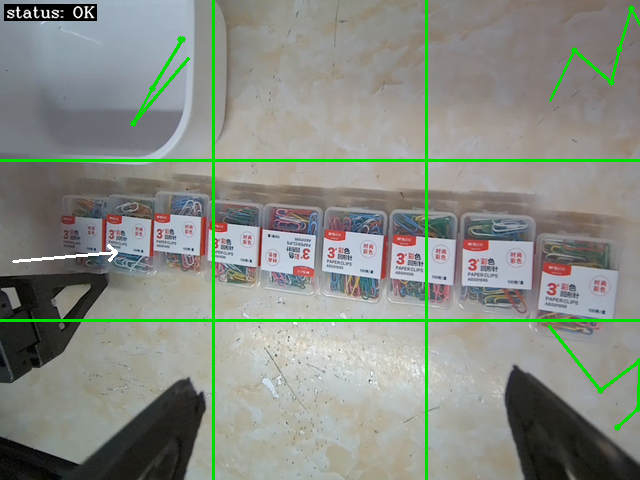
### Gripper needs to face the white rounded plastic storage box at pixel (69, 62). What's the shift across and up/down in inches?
12 inches to the left, 3 inches up

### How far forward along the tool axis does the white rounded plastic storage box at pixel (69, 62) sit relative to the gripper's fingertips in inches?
12 inches

